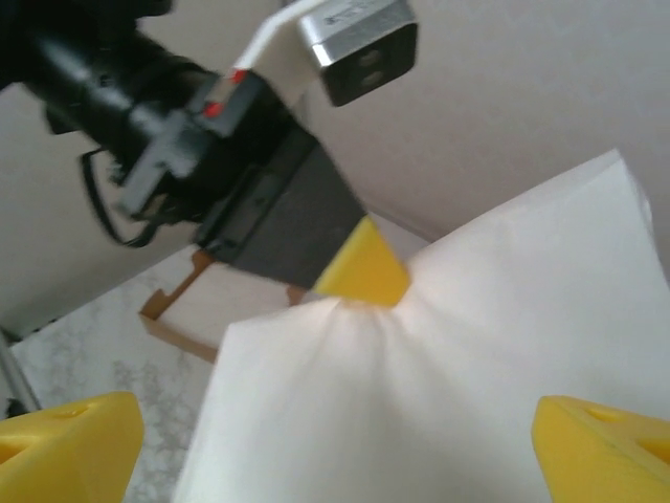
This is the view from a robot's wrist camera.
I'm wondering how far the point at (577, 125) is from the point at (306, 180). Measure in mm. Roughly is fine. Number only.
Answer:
557
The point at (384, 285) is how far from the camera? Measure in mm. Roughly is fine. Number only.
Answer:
164
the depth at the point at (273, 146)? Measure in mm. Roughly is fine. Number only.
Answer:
158
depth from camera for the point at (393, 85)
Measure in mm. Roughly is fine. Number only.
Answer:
759
